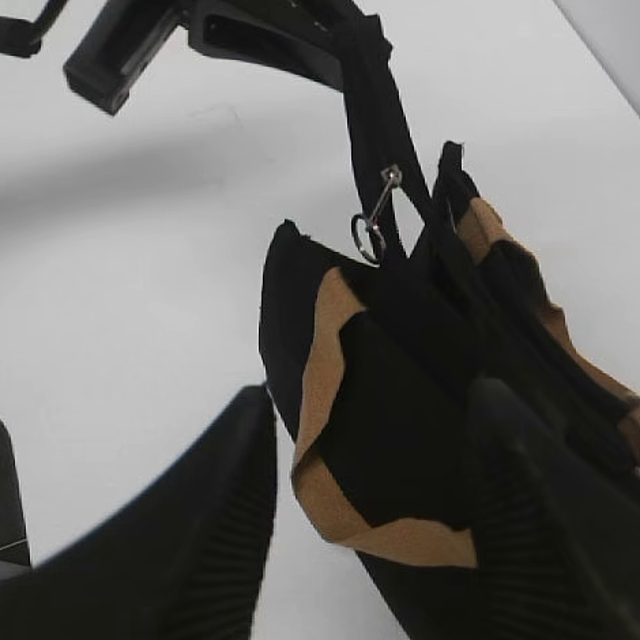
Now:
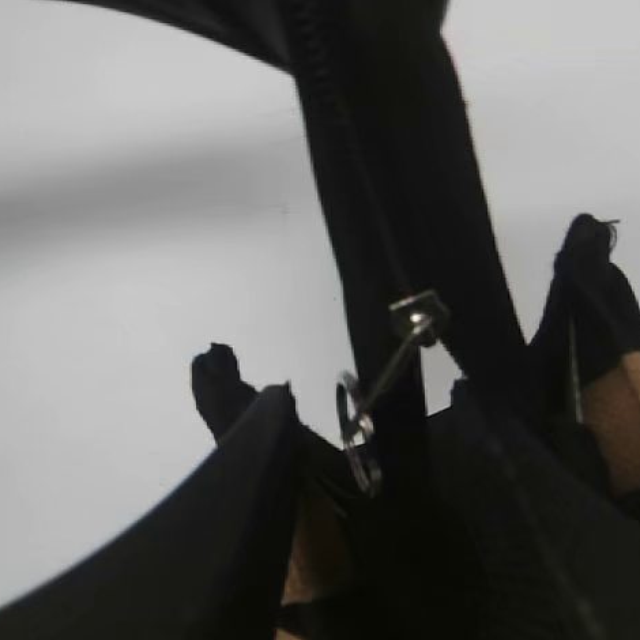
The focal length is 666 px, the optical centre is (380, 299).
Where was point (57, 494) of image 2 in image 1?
[101, 401]
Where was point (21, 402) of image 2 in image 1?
[51, 345]
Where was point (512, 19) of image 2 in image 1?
hidden
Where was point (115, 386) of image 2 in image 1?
[125, 323]
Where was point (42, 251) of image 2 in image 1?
[36, 236]
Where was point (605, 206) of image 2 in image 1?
hidden
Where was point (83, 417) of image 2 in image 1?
[106, 347]
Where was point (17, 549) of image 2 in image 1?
[79, 441]
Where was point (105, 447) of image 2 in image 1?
[130, 364]
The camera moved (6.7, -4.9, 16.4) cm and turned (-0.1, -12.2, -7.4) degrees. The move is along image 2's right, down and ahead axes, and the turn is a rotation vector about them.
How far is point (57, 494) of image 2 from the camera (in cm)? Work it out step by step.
Same point in image 1: (101, 401)
Lens distortion: small
Without the rotation = (101, 401) rotated by (0.1, 12.2, 7.4) degrees = (246, 368)
Shift in x = 246 - 57 = 189 px
Pixels from centre = 246 - 380 = -134 px
Depth = (focal length * move right - pixels from centre * move ahead) / shift = (666 * 6.7 - (-134) * 16.4) / 189 = (4462.2 - (-2197.6)) / 189 = 6659.8 / 189 = 35.2 cm
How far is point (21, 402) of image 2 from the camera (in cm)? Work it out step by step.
Same point in image 1: (51, 345)
Lens distortion: small
Without the rotation = (51, 345) rotated by (0.1, 12.2, 7.4) degrees = (210, 310)
Shift in x = 210 - 21 = 189 px
Pixels from centre = 210 - 380 = -170 px
Depth = (focal length * move right - pixels from centre * move ahead) / shift = (666 * 6.7 - (-170) * 16.4) / 189 = (4462.2 - (-2788)) / 189 = 7250.2 / 189 = 38.4 cm
